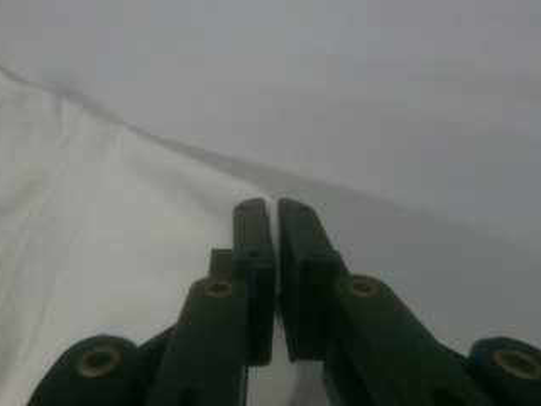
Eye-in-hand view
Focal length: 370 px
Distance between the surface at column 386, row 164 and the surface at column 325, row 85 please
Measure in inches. Approximately 2.0 in.
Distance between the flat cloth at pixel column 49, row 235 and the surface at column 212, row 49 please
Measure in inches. Approximately 5.1 in.
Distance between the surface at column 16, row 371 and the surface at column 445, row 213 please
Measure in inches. Approximately 7.0 in.
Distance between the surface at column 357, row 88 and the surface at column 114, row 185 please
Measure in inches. Approximately 4.8 in.
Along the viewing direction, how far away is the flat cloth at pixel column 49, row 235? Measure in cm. Approximately 16.8 cm.
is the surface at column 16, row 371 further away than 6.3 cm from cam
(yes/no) Yes.
